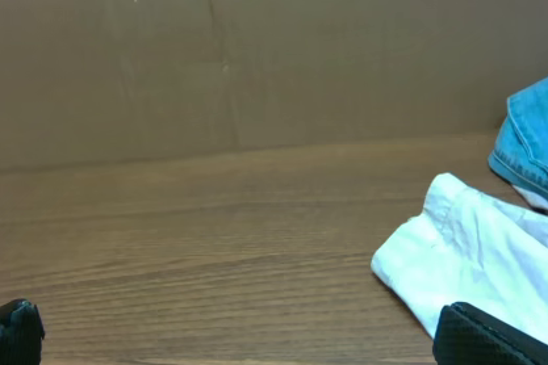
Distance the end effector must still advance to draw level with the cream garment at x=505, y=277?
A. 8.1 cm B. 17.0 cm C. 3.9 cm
B.

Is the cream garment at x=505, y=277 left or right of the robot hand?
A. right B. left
A.

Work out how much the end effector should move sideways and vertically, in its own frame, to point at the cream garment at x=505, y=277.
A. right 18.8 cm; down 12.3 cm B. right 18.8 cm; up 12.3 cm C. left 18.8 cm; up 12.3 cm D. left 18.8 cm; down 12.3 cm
A.

